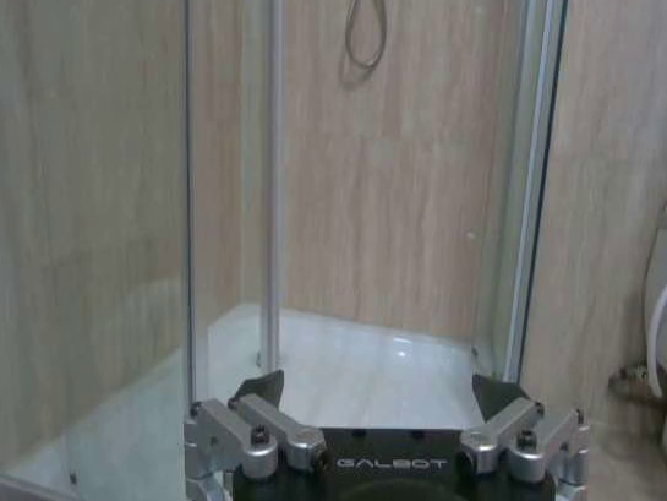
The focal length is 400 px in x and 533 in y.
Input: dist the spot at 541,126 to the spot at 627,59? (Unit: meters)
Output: 0.516
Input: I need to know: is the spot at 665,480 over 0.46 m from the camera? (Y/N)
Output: Y
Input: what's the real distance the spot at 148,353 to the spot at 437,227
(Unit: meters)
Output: 0.843
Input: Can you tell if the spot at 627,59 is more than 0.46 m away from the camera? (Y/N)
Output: Y
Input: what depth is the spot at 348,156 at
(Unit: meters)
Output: 1.212
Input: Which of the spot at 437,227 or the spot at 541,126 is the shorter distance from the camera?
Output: spot at 541,126
